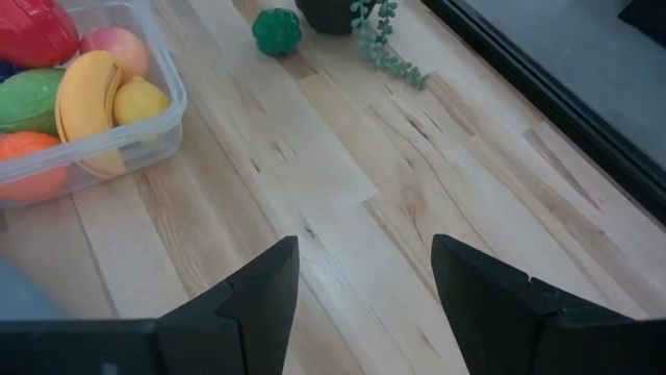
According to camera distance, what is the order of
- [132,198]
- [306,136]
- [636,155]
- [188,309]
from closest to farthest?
1. [188,309]
2. [132,198]
3. [306,136]
4. [636,155]

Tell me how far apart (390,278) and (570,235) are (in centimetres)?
18.0

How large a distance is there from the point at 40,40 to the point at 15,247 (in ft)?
0.501

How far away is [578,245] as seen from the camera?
0.305 meters

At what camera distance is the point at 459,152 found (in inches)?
13.27

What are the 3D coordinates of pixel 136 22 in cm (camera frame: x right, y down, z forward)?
(-17.3, -14.6, 29.3)

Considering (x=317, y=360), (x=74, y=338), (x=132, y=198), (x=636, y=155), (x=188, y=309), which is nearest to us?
(x=74, y=338)

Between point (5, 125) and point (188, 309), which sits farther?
point (5, 125)

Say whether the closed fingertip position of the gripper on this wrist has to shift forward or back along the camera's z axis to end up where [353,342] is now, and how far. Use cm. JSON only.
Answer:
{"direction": "forward", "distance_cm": 13.4}

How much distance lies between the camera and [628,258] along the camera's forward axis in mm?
306

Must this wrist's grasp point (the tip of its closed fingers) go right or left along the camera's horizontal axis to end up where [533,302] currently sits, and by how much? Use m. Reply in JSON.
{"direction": "right", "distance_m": 0.026}

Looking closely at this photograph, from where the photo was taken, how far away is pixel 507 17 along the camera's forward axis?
76.81 inches

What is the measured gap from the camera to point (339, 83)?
0.359m

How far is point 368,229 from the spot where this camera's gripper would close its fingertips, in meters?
0.178

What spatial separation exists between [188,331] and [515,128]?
39.4 cm

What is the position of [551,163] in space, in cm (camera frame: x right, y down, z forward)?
(22.4, -2.8, 34.6)

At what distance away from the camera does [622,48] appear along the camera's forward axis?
76.69 inches

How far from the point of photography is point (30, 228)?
0.250m

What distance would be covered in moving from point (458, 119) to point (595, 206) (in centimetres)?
15.7

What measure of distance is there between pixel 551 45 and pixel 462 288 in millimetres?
2307

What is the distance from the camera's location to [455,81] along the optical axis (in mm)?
384

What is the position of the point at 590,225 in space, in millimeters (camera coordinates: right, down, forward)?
(243, 34, 317)

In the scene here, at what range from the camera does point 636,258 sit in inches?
12.09

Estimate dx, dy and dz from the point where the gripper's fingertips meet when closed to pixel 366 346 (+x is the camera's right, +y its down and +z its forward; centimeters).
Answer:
(1.3, 9.4, 13.4)

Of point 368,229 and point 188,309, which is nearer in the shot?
point 188,309

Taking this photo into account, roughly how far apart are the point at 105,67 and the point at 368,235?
0.243 metres

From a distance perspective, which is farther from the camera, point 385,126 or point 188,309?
point 385,126
